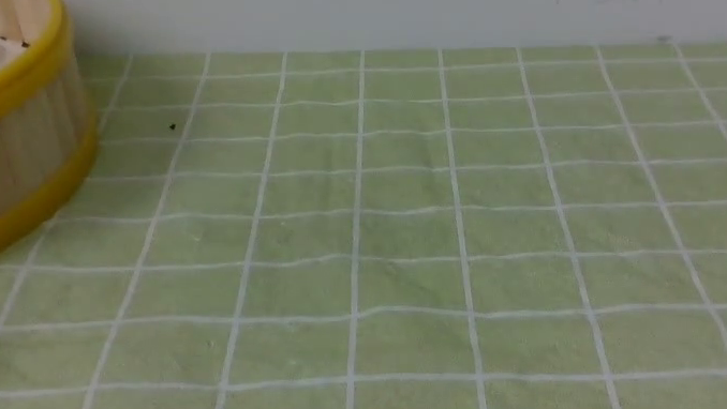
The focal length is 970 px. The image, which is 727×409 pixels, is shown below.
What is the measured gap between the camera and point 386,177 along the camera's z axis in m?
0.490

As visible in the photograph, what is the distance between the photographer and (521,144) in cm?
51.3

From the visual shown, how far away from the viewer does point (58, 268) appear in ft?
1.423

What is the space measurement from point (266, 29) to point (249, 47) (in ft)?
0.056

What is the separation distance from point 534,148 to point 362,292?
15.1 centimetres

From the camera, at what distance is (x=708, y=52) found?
23.57 inches

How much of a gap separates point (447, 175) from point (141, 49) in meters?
0.247

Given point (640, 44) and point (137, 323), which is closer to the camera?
point (137, 323)

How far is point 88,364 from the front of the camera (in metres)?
0.376

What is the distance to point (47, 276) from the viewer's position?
42.7 centimetres

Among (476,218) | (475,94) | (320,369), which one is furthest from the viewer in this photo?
(475,94)

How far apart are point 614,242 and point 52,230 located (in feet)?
0.852

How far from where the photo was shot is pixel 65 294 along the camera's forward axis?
41.6cm

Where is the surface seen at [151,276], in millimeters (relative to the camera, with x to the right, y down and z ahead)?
(-92, 32, 424)

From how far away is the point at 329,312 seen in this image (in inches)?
15.64

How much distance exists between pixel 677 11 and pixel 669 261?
0.791ft

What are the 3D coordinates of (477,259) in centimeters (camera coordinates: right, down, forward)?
(5.0, 2.4, 42.5)

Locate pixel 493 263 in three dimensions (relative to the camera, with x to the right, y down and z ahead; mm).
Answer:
(57, 26, 421)

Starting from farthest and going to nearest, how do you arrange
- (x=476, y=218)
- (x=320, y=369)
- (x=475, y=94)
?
(x=475, y=94) > (x=476, y=218) > (x=320, y=369)

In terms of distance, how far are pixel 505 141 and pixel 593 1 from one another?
0.139 m

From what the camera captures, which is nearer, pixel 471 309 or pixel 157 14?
pixel 471 309

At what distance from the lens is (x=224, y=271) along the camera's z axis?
0.425 metres

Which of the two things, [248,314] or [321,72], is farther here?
[321,72]
